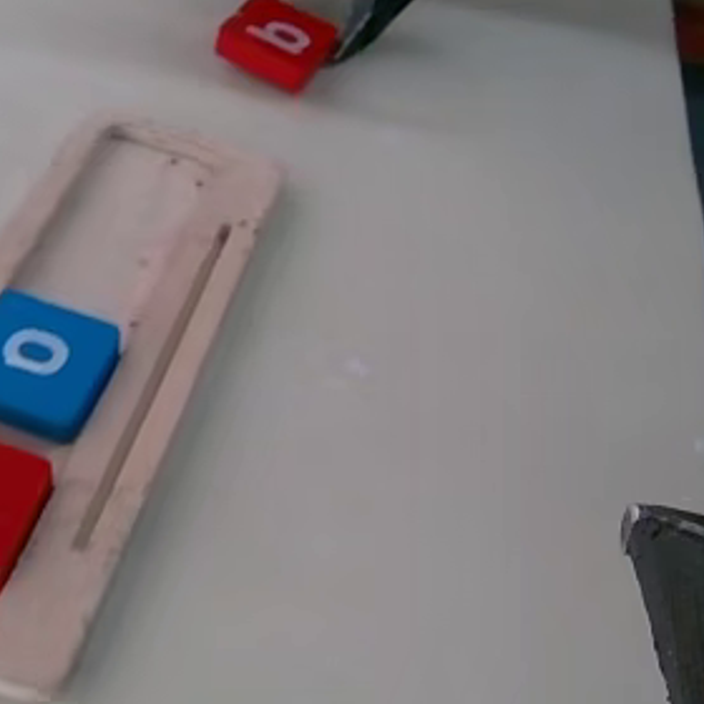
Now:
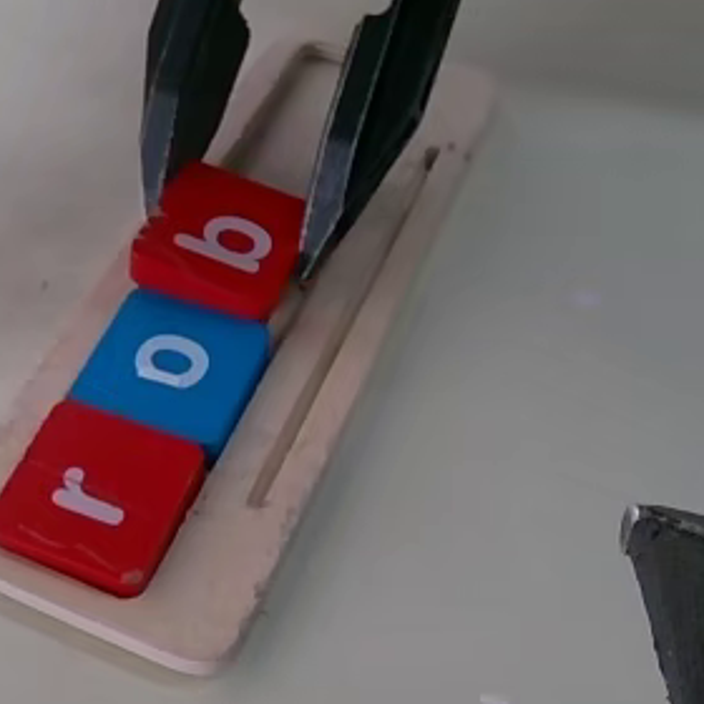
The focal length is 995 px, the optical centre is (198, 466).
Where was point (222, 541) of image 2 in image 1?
[51, 580]
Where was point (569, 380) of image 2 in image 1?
[349, 428]
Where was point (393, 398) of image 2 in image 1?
[199, 447]
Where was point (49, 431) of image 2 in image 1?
out of view
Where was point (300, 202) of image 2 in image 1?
moved
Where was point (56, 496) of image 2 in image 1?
out of view
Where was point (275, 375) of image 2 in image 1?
[94, 429]
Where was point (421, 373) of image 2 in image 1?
[223, 424]
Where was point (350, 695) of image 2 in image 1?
out of view
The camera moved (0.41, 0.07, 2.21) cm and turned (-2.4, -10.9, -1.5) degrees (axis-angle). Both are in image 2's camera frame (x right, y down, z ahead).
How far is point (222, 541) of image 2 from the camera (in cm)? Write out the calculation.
In image 1: (51, 580)
Lens distortion: small
With the camera's turn undone = (51, 580) rotated by (2.4, 10.9, 1.5) degrees = (239, 536)
Disparity in x = 239 - 222 = 17 px
Pixels from centre = 239 - 198 = 41 px
Depth = (focal length · move right - pixels from centre · move ahead) / disparity = (995 · 0.41 - 41 · 2.21) / 17 = (407.95 - 90.61) / 17 = 317.34 / 17 = 18.7 cm
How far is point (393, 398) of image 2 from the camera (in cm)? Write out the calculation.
In image 1: (199, 447)
Lens distortion: small
With the camera's turn undone = (199, 447) rotated by (2.4, 10.9, 1.5) degrees = (392, 407)
Disparity in y = 407 - 398 = 9 px, too small to triangulate
Estimated depth ≈ 20.9 cm
